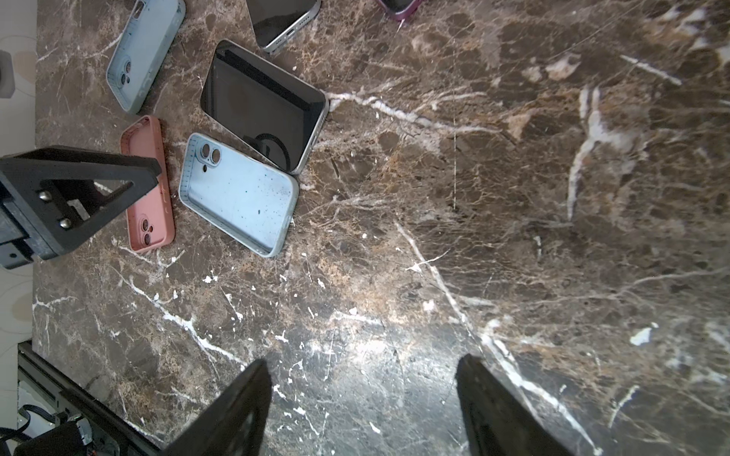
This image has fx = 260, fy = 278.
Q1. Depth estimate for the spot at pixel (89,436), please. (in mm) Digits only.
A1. 366

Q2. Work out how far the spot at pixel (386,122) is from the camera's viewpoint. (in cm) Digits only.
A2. 19.4

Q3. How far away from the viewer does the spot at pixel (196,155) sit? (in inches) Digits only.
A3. 11.1

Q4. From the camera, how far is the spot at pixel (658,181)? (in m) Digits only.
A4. 0.132

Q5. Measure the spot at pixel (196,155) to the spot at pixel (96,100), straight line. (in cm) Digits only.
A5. 25.0

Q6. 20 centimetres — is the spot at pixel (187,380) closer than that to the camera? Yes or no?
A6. No.

